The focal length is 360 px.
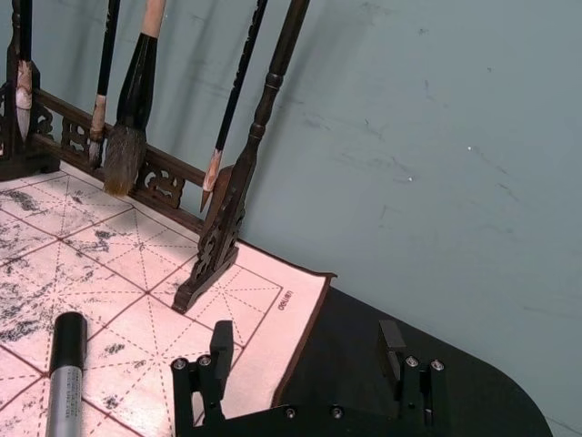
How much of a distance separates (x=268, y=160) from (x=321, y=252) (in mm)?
125

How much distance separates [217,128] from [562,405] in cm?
51.0

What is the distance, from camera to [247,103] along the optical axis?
39.7 cm

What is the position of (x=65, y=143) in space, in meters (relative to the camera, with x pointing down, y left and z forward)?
(-0.075, 0.224, 0.356)

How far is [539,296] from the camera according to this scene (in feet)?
1.240

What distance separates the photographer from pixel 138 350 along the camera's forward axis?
0.267 meters

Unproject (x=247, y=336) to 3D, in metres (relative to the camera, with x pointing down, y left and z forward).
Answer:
(0.105, 0.036, 0.317)

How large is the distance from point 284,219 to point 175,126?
172 millimetres

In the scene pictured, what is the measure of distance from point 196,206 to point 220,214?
149mm

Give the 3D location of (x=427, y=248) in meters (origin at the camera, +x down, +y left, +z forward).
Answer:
(0.034, -0.154, 0.395)

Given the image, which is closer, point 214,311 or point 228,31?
point 214,311

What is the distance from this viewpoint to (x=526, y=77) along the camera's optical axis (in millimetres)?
322

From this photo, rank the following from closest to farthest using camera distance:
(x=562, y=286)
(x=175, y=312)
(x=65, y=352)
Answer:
(x=65, y=352)
(x=175, y=312)
(x=562, y=286)

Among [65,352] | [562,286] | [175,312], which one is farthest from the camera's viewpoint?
[562,286]

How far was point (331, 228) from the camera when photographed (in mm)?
418

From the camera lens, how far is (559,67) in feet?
1.029

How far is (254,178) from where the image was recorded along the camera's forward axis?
1.396 ft

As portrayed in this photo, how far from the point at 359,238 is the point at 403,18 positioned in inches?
8.94

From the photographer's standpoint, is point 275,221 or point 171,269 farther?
point 275,221

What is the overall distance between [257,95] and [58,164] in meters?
0.258

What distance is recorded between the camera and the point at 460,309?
0.404 meters

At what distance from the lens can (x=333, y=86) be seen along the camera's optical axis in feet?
1.211

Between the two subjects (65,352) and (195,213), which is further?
(195,213)
